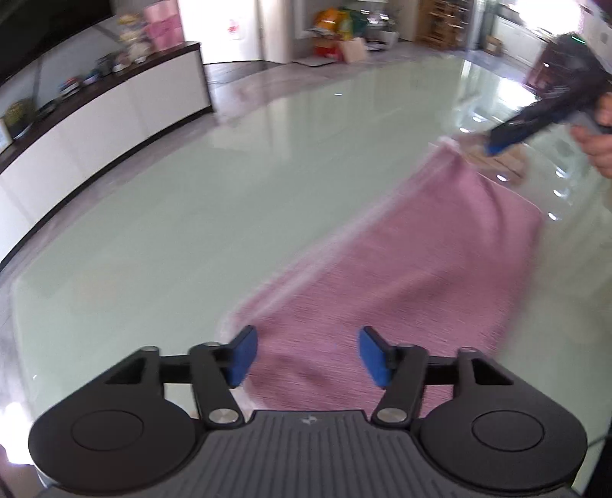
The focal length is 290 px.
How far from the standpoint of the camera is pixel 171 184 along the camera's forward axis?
33.7cm

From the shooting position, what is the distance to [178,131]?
1.327 m

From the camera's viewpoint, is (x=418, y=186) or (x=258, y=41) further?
(x=258, y=41)

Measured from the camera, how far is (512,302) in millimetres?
234

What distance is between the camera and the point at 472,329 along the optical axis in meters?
0.221

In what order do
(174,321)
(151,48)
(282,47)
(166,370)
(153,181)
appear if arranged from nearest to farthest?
(166,370) < (174,321) < (153,181) < (151,48) < (282,47)

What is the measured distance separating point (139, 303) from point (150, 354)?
0.198m

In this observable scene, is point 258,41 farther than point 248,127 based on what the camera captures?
Yes

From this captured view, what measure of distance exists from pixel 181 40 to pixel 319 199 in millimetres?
1535

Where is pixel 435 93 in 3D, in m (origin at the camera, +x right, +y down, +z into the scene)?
(0.291, -0.385, 0.518)

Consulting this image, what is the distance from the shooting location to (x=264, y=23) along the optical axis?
5.371 ft

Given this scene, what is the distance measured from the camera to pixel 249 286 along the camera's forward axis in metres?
0.253

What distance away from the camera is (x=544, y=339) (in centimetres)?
21.0

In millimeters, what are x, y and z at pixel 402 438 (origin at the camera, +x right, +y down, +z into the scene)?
(22, 40, 53)

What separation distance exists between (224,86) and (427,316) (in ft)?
6.796

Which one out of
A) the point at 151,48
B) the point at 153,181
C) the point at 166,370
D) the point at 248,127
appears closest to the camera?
the point at 166,370

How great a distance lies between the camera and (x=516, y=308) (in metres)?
0.230

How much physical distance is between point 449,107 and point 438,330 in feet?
1.650

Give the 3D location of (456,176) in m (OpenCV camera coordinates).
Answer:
(0.199, -0.116, 0.330)

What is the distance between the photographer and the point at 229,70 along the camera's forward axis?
6.312 feet

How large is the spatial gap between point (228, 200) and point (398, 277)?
0.671ft

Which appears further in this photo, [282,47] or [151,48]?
[282,47]

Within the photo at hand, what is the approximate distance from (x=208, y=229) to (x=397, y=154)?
26.8 centimetres
